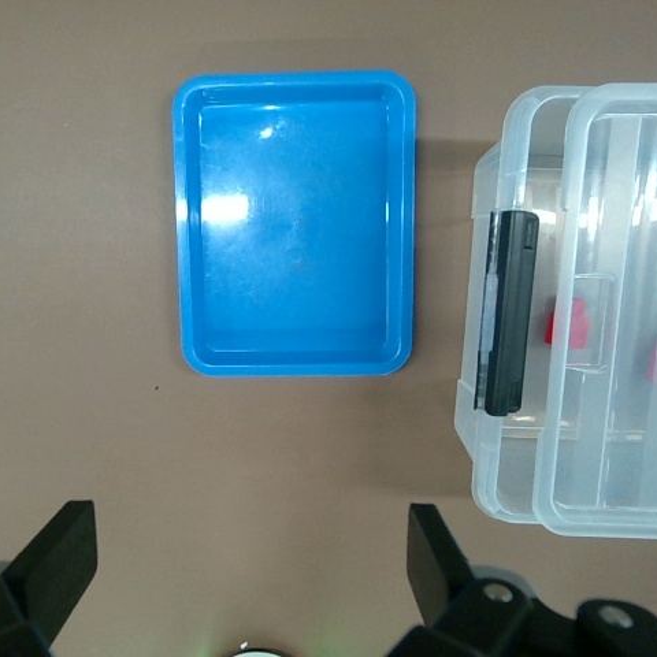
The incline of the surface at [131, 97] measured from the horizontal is 0°.
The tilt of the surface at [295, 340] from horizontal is 1°.
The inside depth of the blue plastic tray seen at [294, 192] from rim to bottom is 1.0 inches.
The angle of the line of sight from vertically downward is 9°.
